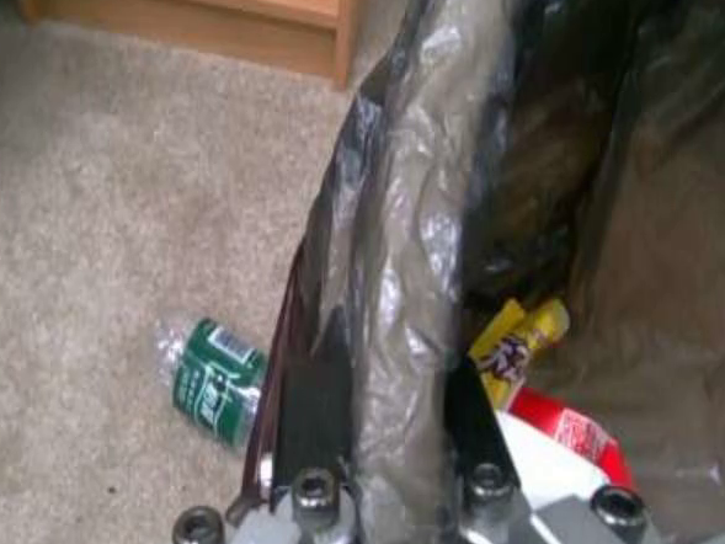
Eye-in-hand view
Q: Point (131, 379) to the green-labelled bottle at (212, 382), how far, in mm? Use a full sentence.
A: As the crow flies, point (131, 379) to the green-labelled bottle at (212, 382) is 81 mm.
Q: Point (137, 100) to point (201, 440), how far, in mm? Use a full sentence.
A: As the crow flies, point (137, 100) to point (201, 440) is 328 mm.
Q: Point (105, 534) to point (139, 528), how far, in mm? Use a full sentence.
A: As the crow flies, point (105, 534) to point (139, 528) is 24 mm.
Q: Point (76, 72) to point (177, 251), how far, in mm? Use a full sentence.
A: As the crow flies, point (76, 72) to point (177, 251) is 240 mm.
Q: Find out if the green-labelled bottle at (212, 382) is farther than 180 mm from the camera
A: yep
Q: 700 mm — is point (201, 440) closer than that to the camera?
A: yep
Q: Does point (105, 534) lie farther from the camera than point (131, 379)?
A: nope
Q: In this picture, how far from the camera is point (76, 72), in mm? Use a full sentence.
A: The camera sees point (76, 72) at a depth of 654 mm.
